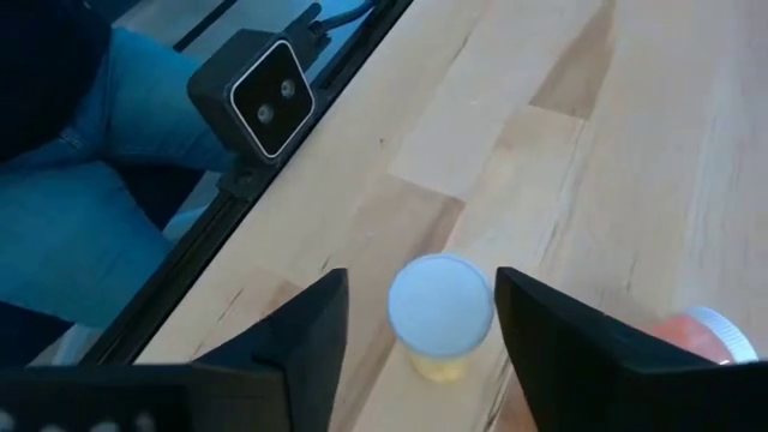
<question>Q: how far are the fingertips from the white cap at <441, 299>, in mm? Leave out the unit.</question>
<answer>12</answer>
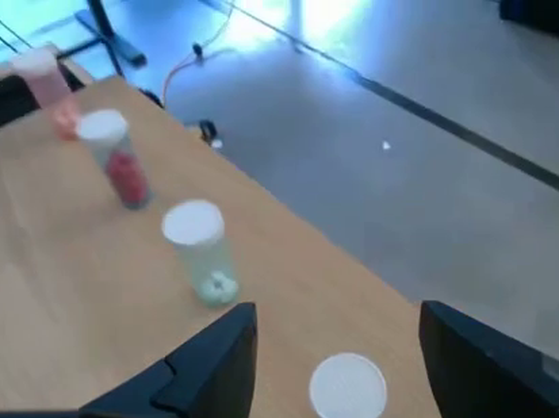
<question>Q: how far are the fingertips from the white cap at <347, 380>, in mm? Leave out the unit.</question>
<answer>49</answer>
